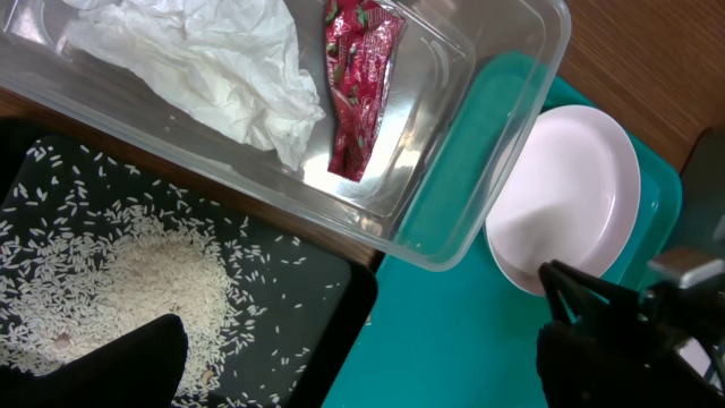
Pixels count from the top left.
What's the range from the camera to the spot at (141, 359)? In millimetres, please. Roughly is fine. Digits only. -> 76
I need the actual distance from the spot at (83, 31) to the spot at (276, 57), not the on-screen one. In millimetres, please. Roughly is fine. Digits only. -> 110
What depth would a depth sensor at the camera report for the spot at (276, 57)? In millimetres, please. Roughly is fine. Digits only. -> 252
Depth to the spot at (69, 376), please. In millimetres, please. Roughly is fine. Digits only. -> 61
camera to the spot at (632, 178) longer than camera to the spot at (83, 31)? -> Yes
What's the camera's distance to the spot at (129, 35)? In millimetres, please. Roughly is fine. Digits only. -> 216
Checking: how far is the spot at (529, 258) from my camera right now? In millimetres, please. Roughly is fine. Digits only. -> 377
